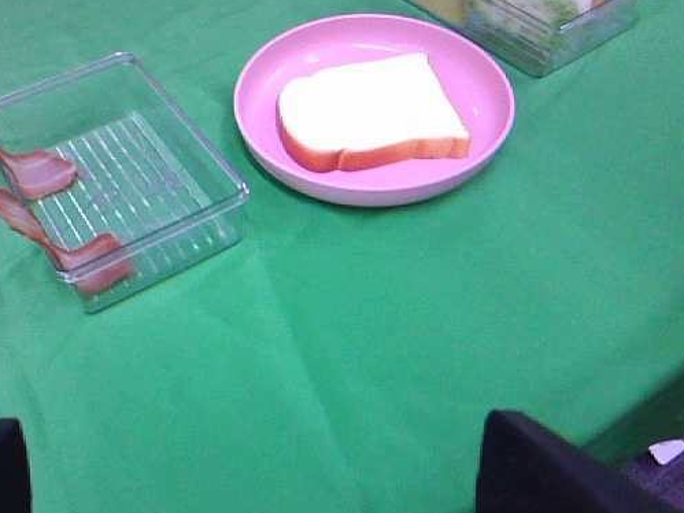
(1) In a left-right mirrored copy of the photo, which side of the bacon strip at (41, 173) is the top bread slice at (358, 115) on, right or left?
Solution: left
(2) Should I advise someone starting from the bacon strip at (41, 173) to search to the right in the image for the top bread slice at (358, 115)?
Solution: yes
